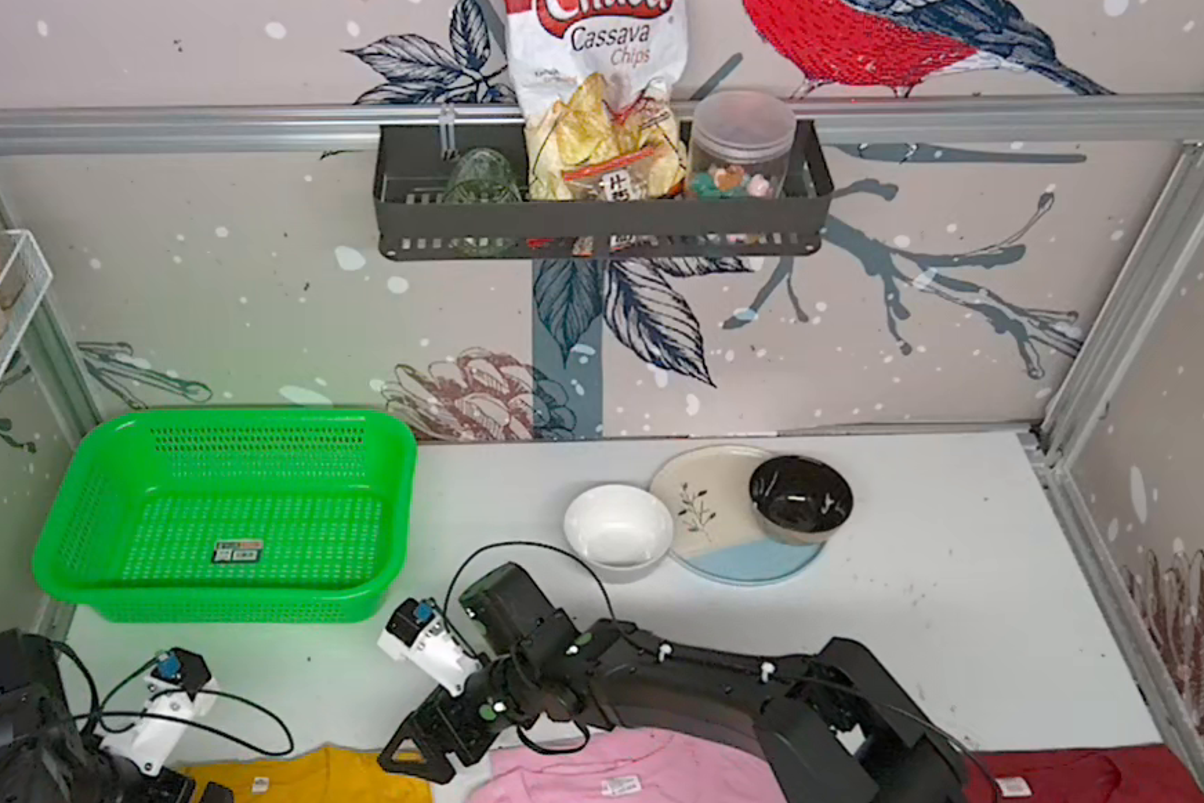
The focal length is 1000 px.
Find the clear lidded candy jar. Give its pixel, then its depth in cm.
(742, 137), 83.2 cm
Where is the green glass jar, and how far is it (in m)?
(477, 174), 0.916 m
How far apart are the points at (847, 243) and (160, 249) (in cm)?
74.8
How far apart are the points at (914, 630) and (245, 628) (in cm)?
71.2
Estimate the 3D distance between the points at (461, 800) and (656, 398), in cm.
56.0
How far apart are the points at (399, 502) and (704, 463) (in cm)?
38.0
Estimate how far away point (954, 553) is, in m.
1.129
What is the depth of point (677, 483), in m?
1.184
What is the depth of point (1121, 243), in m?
1.093
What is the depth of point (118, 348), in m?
1.170
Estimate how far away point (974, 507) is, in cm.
118.5
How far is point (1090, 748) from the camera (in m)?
0.961
